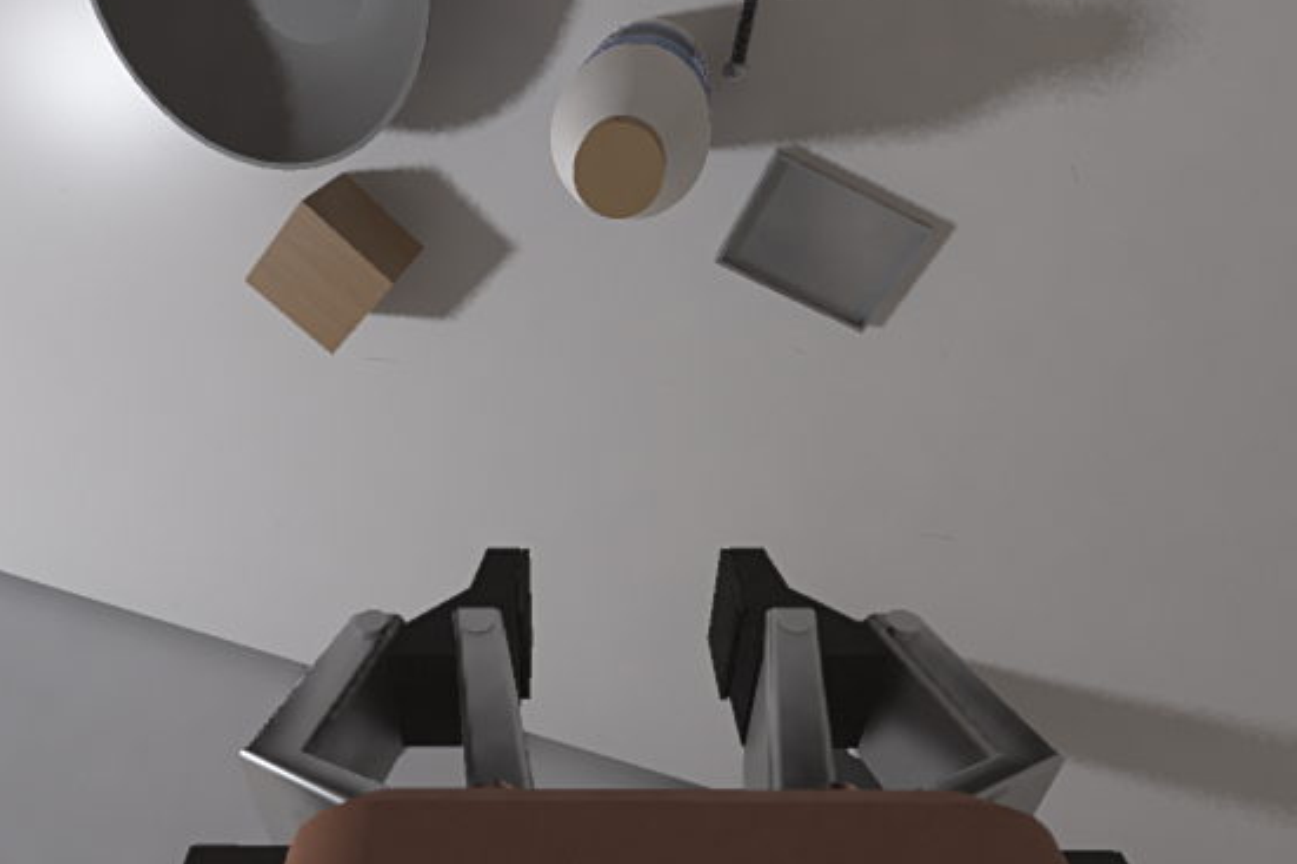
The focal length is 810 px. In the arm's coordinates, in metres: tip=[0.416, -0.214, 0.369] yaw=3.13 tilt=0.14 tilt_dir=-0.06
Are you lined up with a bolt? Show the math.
Bolt: at (742, 34)
Spot straight below the gripper: (676, 146)
Gap right in the picture: about 0.026 m
Gap up in the picture: about 0.050 m
Picture right, in the arm's axes = (cos(yaw), sin(yaw)) = (cos(3.13), sin(3.13)) = (-1.000, 0.012)
Picture up, in the arm's axes = (-sin(yaw), cos(yaw)) = (-0.012, -1.000)
Move = gap right * picture right + gap up * picture up = 0.026 * (-1.000, 0.012) + 0.050 * (-0.012, -1.000) = (-0.027, -0.050) m
Target = tip + move = (0.416, -0.214) + (-0.027, -0.050) = (0.389, -0.264) m
Length of the move = sqrt((-0.027)^2 + (-0.050)^2) = 0.057 m
Lined up (within 0.02 m)? 0.057 >= 0.02, so no
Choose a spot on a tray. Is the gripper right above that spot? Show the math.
Tray: at (822, 241)
Spot straight below the gripper: (676, 146)
Gap right in the picture: about 0.080 m
Gap up in the picture: about -0.044 m
Picture right, in the arm's axes = (cos(yaw), sin(yaw)) = (cos(3.13), sin(3.13)) = (-1.000, 0.012)
Picture up, in the arm's axes = (-sin(yaw), cos(yaw)) = (-0.012, -1.000)
Move = gap right * picture right + gap up * picture up = 0.080 * (-1.000, 0.012) + (-0.044) * (-0.012, -1.000) = (-0.079, 0.045) m
Target = tip + move = (0.416, -0.214) + (-0.079, 0.045) = (0.337, -0.169) m
Length of the move = sqrt((-0.079)^2 + 0.045^2) = 0.091 m
Lined up (within 0.02 m)? 0.091 >= 0.02, so no
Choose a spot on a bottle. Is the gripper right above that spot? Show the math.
Bottle: at (624, 142)
Spot straight below the gripper: (676, 146)
Gap right in the picture: about -0.014 m
Gap up in the picture: about 0.036 m
Picture right, in the arm's axes = (cos(yaw), sin(yaw)) = (cos(3.13), sin(3.13)) = (-1.000, 0.012)
Picture up, in the arm's axes = (-sin(yaw), cos(yaw)) = (-0.012, -1.000)
Move = gap right * picture right + gap up * picture up = -0.014 * (-1.000, 0.012) + 0.036 * (-0.012, -1.000) = (0.014, -0.036) m
Target = tip + move = (0.416, -0.214) + (0.014, -0.036) = (0.430, -0.250) m
Length of the move = sqrt(0.014^2 + (-0.036)^2) = 0.039 m
Lined up (within 0.02 m)? 0.039 >= 0.02, so no
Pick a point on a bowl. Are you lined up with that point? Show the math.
Bowl: at (267, 38)
Spot straight below the gripper: (676, 146)
Gap right in the picture: about -0.208 m
Gap up in the picture: about 0.049 m
Picture right, in the arm's axes = (cos(yaw), sin(yaw)) = (cos(3.13), sin(3.13)) = (-1.000, 0.012)
Picture up, in the arm's axes = (-sin(yaw), cos(yaw)) = (-0.012, -1.000)
Move = gap right * picture right + gap up * picture up = -0.208 * (-1.000, 0.012) + 0.049 * (-0.012, -1.000) = (0.207, -0.051) m
Target = tip + move = (0.416, -0.214) + (0.207, -0.051) = (0.623, -0.265) m
Length of the move = sqrt(0.207^2 + (-0.051)^2) = 0.213 m
Lined up (within 0.02 m)? 0.213 >= 0.02, so no
